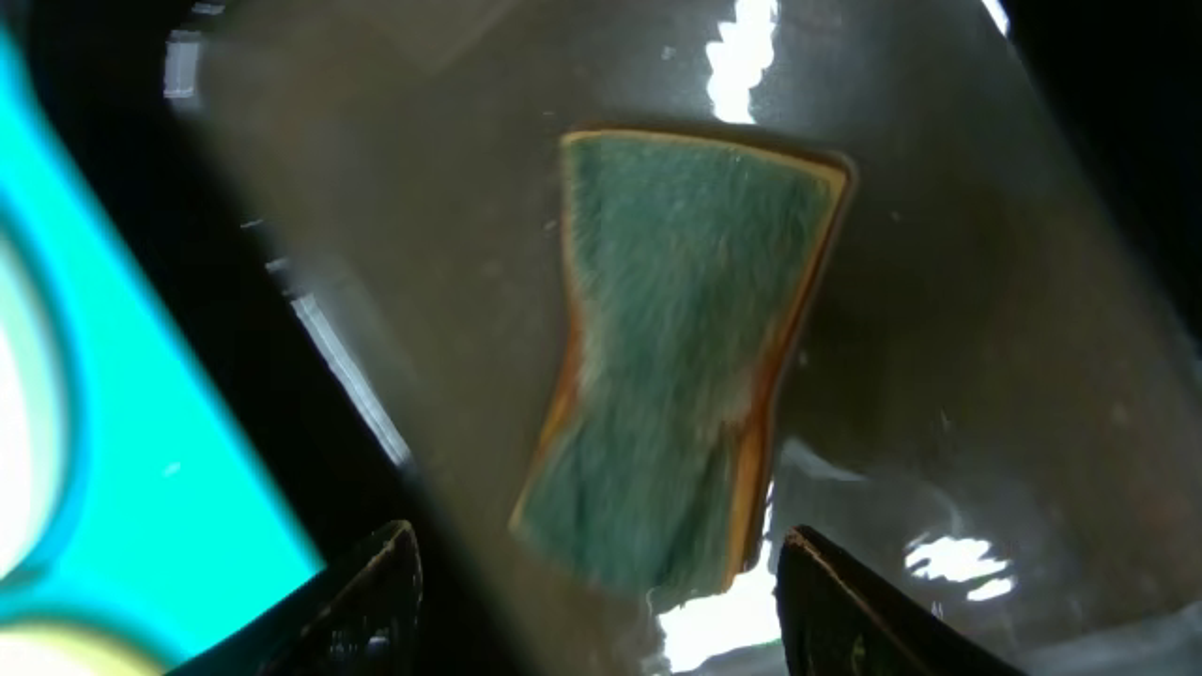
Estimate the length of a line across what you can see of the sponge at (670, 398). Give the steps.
True span: about 9.4 cm
Opposite edges: (643, 592), (708, 142)
Span in the image = sqrt((708 - 643)^2 + (592 - 142)^2) = 455 px
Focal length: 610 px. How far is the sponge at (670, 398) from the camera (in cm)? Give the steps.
Depth = focal length * true span / span in the image = 610 * 9.4 / 455 = 12.6 cm
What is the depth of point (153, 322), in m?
0.185
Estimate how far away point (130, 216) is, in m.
0.144
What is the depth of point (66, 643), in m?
0.227
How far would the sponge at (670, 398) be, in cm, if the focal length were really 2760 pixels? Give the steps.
Depth = focal length * true span / span in the image = 2760 * 9.4 / 455 = 57.0 cm
